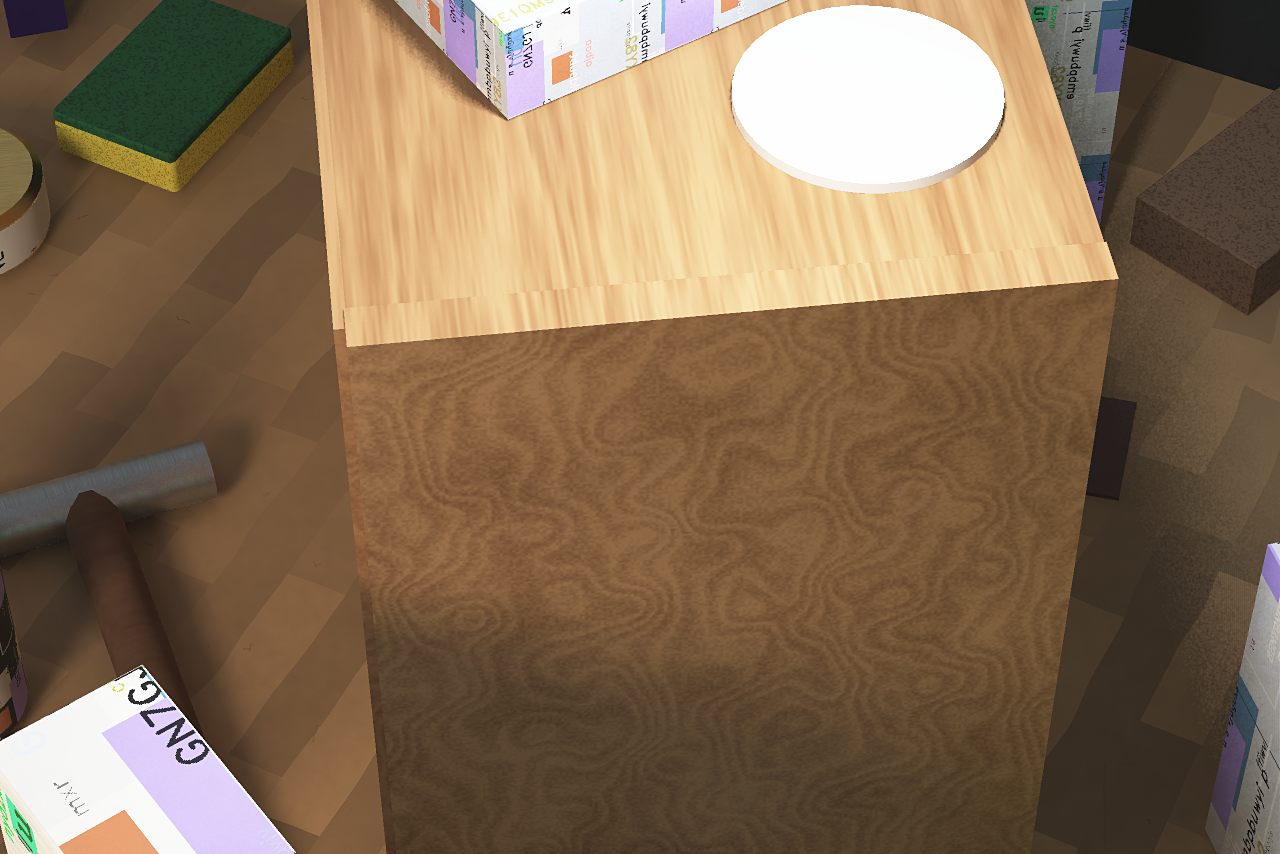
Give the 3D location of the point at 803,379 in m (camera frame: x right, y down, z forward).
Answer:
(0.049, -0.014, 0.942)

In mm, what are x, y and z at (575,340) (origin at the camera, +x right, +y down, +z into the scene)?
(-19, -25, 918)

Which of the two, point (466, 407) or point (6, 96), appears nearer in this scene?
point (466, 407)

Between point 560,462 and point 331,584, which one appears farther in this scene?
point 331,584

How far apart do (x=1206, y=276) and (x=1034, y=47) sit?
481mm

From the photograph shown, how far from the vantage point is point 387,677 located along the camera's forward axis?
1020mm

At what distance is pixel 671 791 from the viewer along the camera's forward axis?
3.557 feet

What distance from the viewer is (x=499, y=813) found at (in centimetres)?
108.1

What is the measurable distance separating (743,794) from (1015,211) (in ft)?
0.828

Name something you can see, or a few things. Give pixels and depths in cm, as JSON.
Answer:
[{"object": "coaster", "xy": [867, 99], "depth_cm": 97.8}]

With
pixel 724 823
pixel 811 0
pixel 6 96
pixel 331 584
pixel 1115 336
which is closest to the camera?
pixel 811 0

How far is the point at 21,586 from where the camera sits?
134.1 cm

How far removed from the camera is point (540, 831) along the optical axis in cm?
109.1

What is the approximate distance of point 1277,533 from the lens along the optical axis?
4.467ft

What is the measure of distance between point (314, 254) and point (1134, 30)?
48.9 centimetres

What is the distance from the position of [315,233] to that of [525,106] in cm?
52.9

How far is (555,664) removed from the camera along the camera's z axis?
3.365ft

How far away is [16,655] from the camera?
1.269 metres
